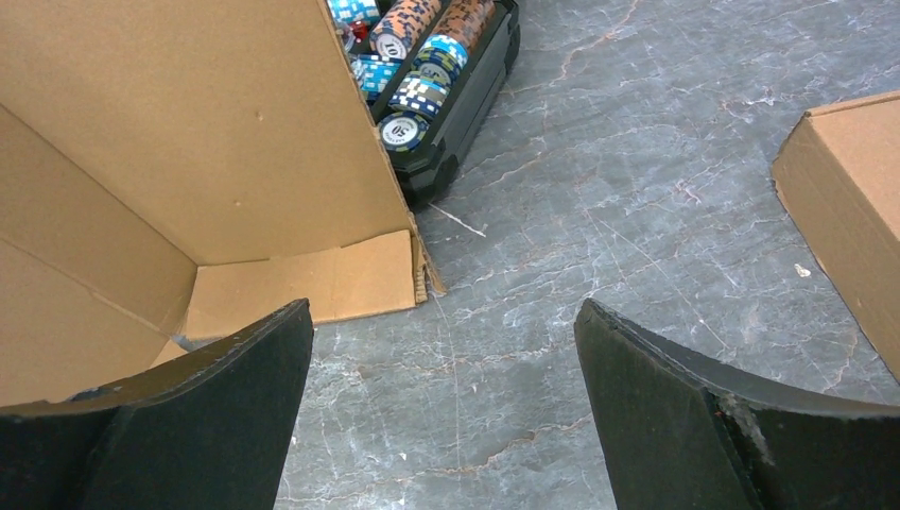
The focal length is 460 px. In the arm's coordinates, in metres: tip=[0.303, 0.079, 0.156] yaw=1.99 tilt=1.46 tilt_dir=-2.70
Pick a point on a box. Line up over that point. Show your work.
Box: at (201, 199)
Spot straight below the gripper: (493, 415)
Error right in the image ≈ -0.174 m
Error up in the image ≈ 0.123 m
Image right, in the arm's axes = (cos(yaw), sin(yaw)) = (cos(1.99), sin(1.99)) = (-0.407, 0.913)
Image up, in the arm's axes = (-sin(yaw), cos(yaw)) = (-0.913, -0.407)
Move = error right × image right + error up × image up = -0.174 × (-0.407, 0.913) + 0.123 × (-0.913, -0.407) = (-0.041, -0.209) m
Goal = tip + move = (0.303, 0.079) + (-0.041, -0.209) = (0.262, -0.130) m
Length of the move = √((-0.041)² + (-0.209)²) = 0.213 m
Lined up to begin with (within 0.02 m)? 0.213 ≥ 0.02, so no
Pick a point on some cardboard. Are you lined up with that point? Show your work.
Cardboard: at (835, 169)
Spot straight below the gripper: (493, 415)
Error right in the image ≈ 0.206 m
Error up in the image ≈ 0.114 m
Image right, in the arm's axes = (cos(yaw), sin(yaw)) = (cos(1.99), sin(1.99)) = (-0.407, 0.913)
Image up, in the arm's axes = (-sin(yaw), cos(yaw)) = (-0.913, -0.407)
Move = error right × image right + error up × image up = 0.206 × (-0.407, 0.913) + 0.114 × (-0.913, -0.407) = (-0.188, 0.142) m
Goal = tip + move = (0.303, 0.079) + (-0.188, 0.142) = (0.115, 0.221) m
Length of the move = √((-0.188)² + 0.142²) = 0.236 m
Lined up (within 0.02 m)? 0.236 ≥ 0.02, so no
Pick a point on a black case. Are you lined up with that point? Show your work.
Black case: at (426, 167)
Spot straight below the gripper: (493, 415)
Error right in the image ≈ -0.032 m
Error up in the image ≈ 0.150 m
Image right, in the arm's axes = (cos(yaw), sin(yaw)) = (cos(1.99), sin(1.99)) = (-0.407, 0.913)
Image up, in the arm's axes = (-sin(yaw), cos(yaw)) = (-0.913, -0.407)
Move = error right × image right + error up × image up = -0.032 × (-0.407, 0.913) + 0.150 × (-0.913, -0.407) = (-0.124, -0.090) m
Goal = tip + move = (0.303, 0.079) + (-0.124, -0.090) = (0.179, -0.011) m
Length of the move = √((-0.124)² + (-0.090)²) = 0.153 m
Lined up (within 0.02 m)? 0.153 ≥ 0.02, so no
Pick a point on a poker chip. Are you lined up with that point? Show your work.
Poker chip: at (404, 124)
Spot straight below the gripper: (493, 415)
Error right in the image ≈ -0.049 m
Error up in the image ≈ 0.196 m
Image right, in the arm's axes = (cos(yaw), sin(yaw)) = (cos(1.99), sin(1.99)) = (-0.407, 0.913)
Image up, in the arm's axes = (-sin(yaw), cos(yaw)) = (-0.913, -0.407)
Move = error right × image right + error up × image up = -0.049 × (-0.407, 0.913) + 0.196 × (-0.913, -0.407) = (-0.159, -0.125) m
Goal = tip + move = (0.303, 0.079) + (-0.159, -0.125) = (0.144, -0.046) m
Length of the move = √((-0.159)² + (-0.125)²) = 0.202 m
Lined up (within 0.02 m)? 0.202 ≥ 0.02, so no
